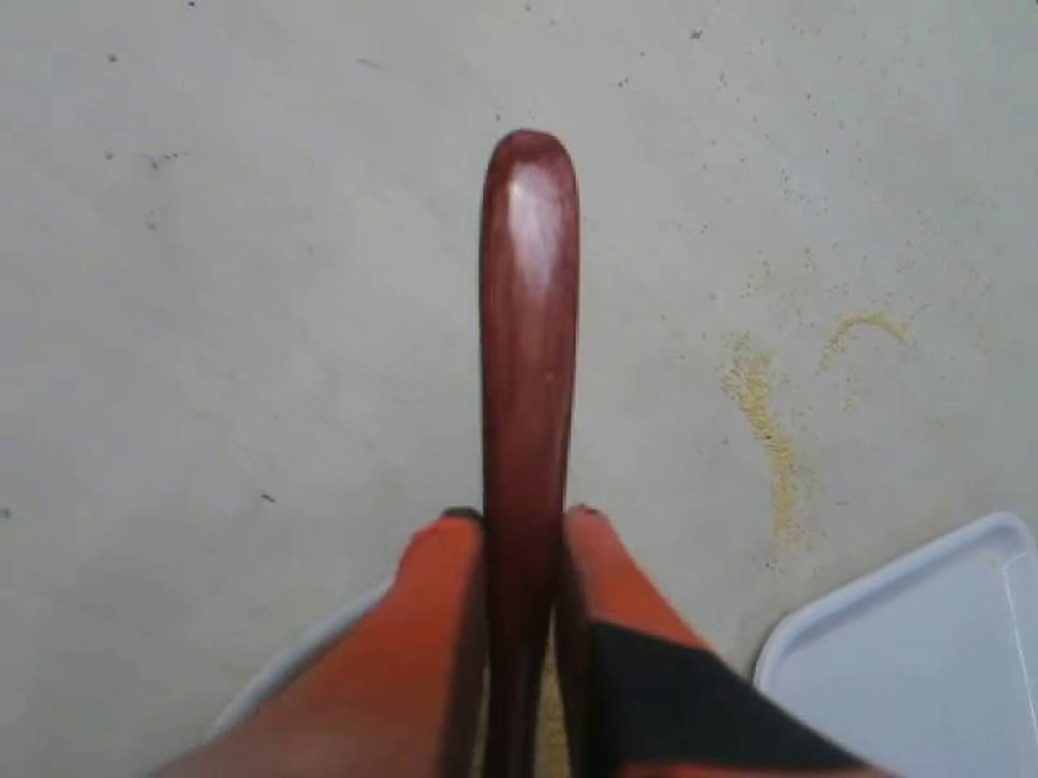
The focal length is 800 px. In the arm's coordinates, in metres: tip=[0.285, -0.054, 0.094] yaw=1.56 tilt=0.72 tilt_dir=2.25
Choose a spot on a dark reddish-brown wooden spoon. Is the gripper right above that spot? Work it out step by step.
Dark reddish-brown wooden spoon: at (531, 214)
Where the gripper would land: (302, 504)
Offset right in the image ≈ -0.017 m (as if seen from straight overhead; perspective puts the point's pixel right of the landing spot)
Offset up in the image ≈ 0.047 m
Image right, in the arm's axes = (cos(yaw), sin(yaw)) = (cos(1.56), sin(1.56)) = (0.011, 1.000)
Image up, in the arm's axes = (-sin(yaw), cos(yaw)) = (-1.000, 0.011)
Move = offset right * image right + offset up * image up = -0.017 * (0.011, 1.000) + 0.047 * (-1.000, 0.011) = (-0.047, -0.016) m
Goal = tip + move = (0.285, -0.054) + (-0.047, -0.016) = (0.238, -0.070) m
Length of the move = sqrt((-0.047)^2 + (-0.016)^2) = 0.050 m
Lined up (within 0.02 m)? 0.050 >= 0.02, so no
